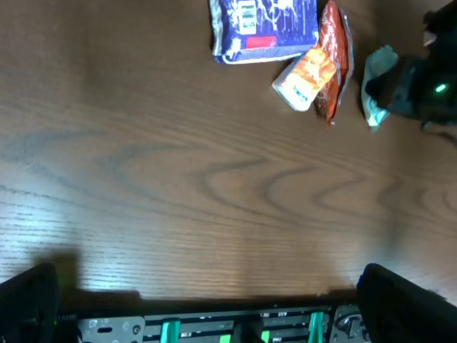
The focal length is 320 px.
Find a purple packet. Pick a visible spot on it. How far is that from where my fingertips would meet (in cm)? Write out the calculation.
Where the fingertips would meet: pixel (203, 280), depth ≈ 9.5 cm
Purple packet: pixel (266, 24), depth ≈ 34.7 cm
Ahead = object depth - fingertip depth = 34.7 - 9.5 = 25.2 cm
Right of the fingertips ≈ 6.7 cm
Down from the fingertips ≈ -19.5 cm
Straight-line distance = sqrt(ahead^2 + right^2 + down^2) = sqrt(25.2^2 + 6.7^2 + (-19.5)^2) = 32.6 cm
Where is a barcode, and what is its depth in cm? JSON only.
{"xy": [248, 10], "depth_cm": 33.8}
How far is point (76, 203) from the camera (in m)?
0.343
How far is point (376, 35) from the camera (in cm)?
49.3
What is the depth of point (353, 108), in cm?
49.1
